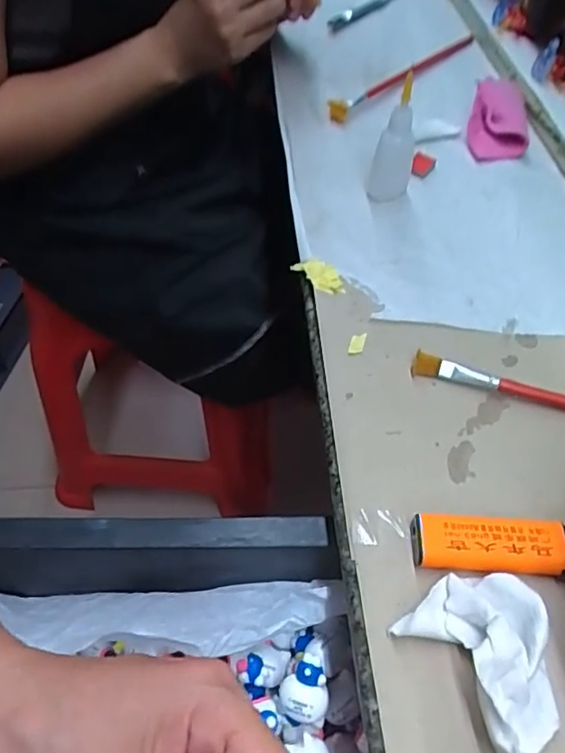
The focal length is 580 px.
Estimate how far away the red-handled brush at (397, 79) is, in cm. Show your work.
Opposite edges: (328, 109), (473, 41)
Real span across the view ≈ 16.0 cm
Apparent span = √((473 − 328)² + (109 − 41)²) = 160 px
Distance from the camera = focal length × real span / apparent span = 580 × 16.0 / 160 = 58.0 cm
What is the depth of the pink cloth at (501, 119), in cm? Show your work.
Opposite edges: (491, 77), (491, 161)
Real span across the view ≈ 7.5 cm
Apparent span = 161 − 77 = 84 px
Distance from the camera = focal length × real span / apparent span = 580 × 7.5 / 84 = 51.8 cm
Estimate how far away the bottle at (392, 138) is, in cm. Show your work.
Opposite edges: (411, 70), (378, 202)
Real span across the view ≈ 9.9 cm
Apparent span = √((411 − 378)² + (202 − 70)²) = 136 px
Distance from the camera = focal length × real span / apparent span = 580 × 9.9 / 136 = 42.2 cm
